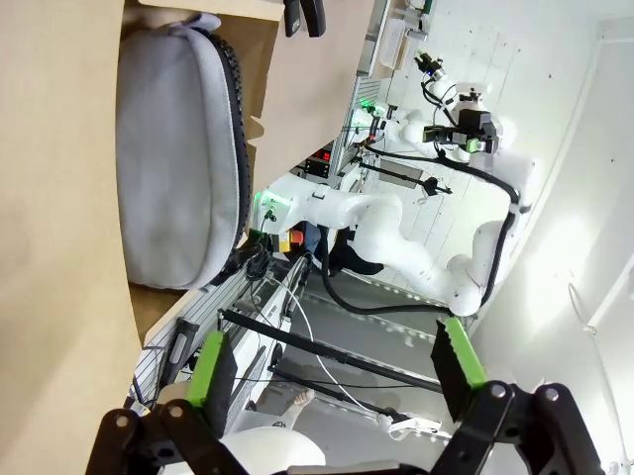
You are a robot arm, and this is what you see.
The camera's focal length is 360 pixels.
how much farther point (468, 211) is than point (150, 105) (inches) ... 135.1
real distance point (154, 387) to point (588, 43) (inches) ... 162.6
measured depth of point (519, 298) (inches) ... 129.0
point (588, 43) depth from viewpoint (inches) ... 93.1
